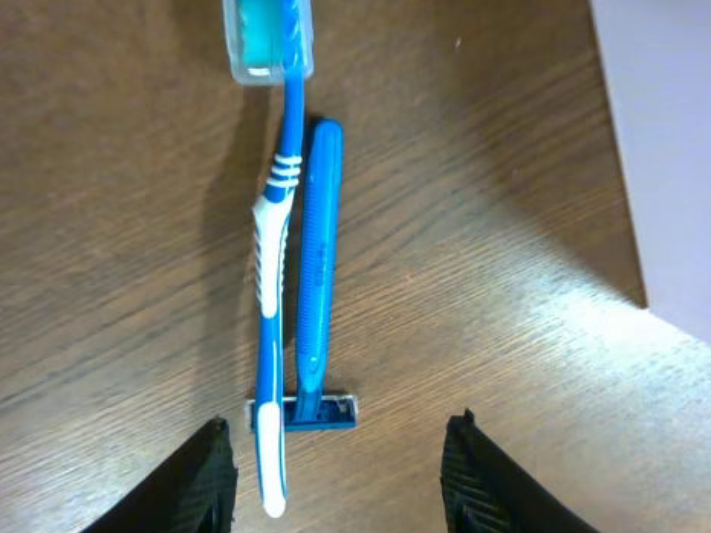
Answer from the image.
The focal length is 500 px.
<question>depth check: point (43, 240) vs point (699, 284), which is farther</question>
<answer>point (699, 284)</answer>
<question>Work out how far point (249, 232) is from point (272, 506). (Unit: millimetres) No need to be exact.</question>
<answer>111 mm</answer>
<question>Point (75, 455) and point (531, 158): distance, in millimetres? No need to be exact.</question>
<answer>201 mm</answer>
